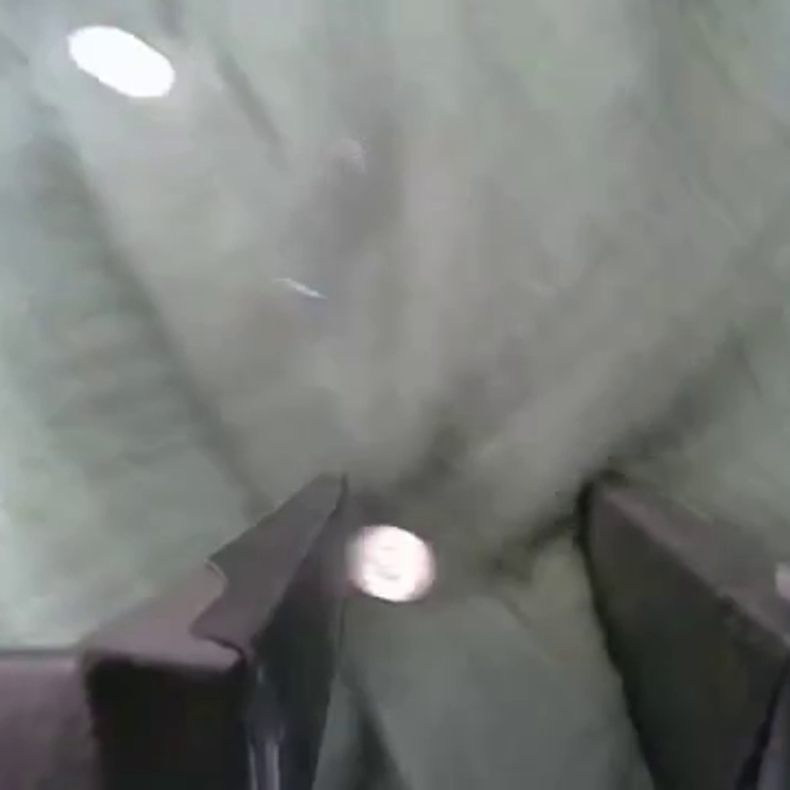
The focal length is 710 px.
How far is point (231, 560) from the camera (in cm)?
7.4
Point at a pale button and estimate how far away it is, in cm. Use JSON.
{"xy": [396, 562], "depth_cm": 10.7}
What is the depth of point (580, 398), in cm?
10.9
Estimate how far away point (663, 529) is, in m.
0.082
